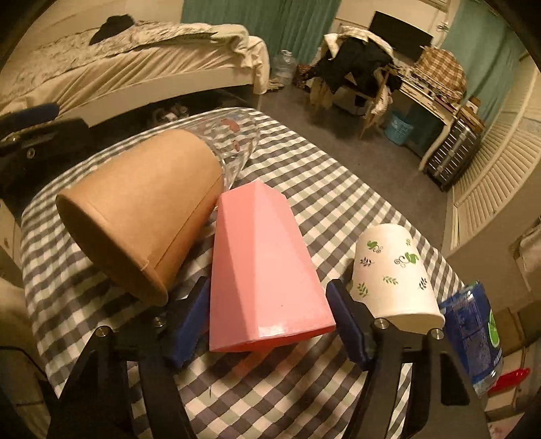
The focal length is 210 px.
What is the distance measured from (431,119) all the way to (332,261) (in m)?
2.39

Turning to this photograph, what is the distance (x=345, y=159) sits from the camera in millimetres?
1314

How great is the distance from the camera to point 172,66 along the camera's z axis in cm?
75.1

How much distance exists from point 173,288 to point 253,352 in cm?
6.7

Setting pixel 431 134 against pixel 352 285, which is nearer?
pixel 352 285

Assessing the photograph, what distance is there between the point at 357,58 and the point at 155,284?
150.5 centimetres

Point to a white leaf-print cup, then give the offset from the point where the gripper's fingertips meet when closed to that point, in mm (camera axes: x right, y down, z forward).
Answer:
(392, 274), offset (70, -9, -24)

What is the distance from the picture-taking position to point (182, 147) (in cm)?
10.4

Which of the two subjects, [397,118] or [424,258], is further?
[397,118]

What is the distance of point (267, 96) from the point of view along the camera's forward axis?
5.813ft

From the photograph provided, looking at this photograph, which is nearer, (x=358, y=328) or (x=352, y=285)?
(x=358, y=328)

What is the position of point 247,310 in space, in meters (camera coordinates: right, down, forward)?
(-0.009, 0.032, 0.075)

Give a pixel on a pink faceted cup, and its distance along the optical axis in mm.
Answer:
[264, 270], 87 mm

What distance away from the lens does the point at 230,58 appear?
36.47 inches

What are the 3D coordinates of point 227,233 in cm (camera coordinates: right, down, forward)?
(-2.2, 0.4, 10.6)

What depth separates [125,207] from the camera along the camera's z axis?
0.07 m

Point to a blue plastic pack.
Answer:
[473,337]

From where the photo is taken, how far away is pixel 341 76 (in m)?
1.08

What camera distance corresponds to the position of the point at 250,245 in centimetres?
9.6

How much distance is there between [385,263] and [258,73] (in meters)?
1.45
